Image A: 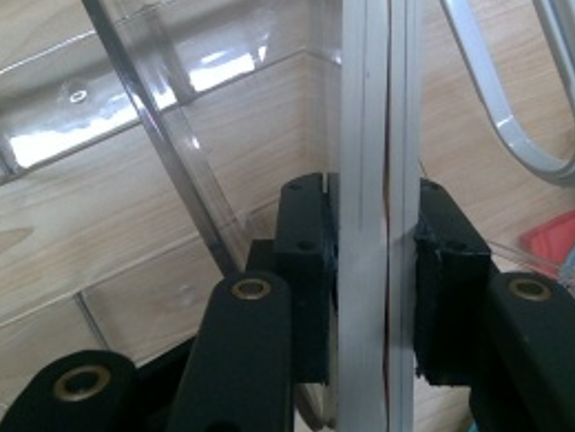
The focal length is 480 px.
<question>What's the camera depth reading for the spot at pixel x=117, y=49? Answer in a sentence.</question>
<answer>It's 8.4 centimetres away.</answer>
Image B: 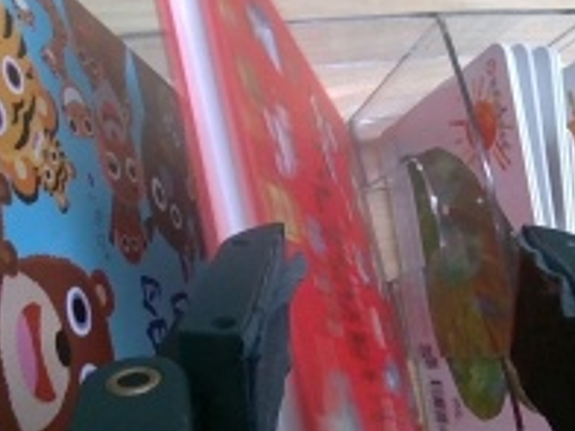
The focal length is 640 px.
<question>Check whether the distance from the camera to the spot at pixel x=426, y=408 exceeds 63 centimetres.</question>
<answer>no</answer>
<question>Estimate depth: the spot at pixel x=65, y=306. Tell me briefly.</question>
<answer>Maybe 14.4 centimetres.</answer>
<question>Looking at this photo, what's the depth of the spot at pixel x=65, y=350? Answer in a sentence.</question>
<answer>The depth is 13.9 centimetres.</answer>
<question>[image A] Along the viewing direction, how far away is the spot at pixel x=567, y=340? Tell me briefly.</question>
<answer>6.2 centimetres from the camera.</answer>
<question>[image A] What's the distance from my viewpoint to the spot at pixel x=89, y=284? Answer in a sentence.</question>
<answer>It's 21.9 centimetres away.</answer>
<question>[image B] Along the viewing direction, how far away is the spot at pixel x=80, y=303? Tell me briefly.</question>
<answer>15.1 centimetres, roughly.</answer>
